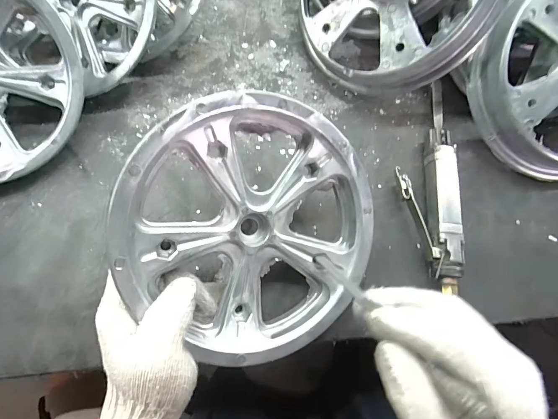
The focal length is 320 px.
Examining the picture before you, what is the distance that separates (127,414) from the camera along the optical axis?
0.228m

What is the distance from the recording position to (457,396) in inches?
6.75

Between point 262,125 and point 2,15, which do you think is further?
point 2,15

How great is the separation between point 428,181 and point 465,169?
0.185 ft

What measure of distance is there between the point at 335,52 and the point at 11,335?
458 millimetres

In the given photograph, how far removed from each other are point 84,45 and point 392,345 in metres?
0.425

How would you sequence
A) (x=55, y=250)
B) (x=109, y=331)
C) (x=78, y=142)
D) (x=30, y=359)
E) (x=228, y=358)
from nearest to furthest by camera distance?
(x=109, y=331) → (x=228, y=358) → (x=30, y=359) → (x=55, y=250) → (x=78, y=142)

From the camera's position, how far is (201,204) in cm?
34.6

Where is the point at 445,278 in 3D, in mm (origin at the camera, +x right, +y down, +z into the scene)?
(160, 66, 311)

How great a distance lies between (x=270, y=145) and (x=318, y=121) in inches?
4.01

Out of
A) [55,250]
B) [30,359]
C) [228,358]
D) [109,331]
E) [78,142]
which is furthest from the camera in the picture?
[78,142]

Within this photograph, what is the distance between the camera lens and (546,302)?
0.321 metres

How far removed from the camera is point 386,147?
1.209ft

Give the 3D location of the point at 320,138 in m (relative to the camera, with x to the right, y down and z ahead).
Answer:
(0.036, -0.062, 0.282)

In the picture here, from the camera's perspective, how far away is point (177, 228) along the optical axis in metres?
0.258

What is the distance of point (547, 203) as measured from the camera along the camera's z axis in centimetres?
34.6

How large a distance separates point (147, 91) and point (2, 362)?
0.309m

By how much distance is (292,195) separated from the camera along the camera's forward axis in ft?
0.961

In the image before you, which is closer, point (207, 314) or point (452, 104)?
point (207, 314)

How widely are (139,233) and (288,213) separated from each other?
5.01 inches

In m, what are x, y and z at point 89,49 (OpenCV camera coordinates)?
(-0.213, -0.180, 0.364)

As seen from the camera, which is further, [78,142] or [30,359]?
[78,142]

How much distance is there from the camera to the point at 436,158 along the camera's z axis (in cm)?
33.7
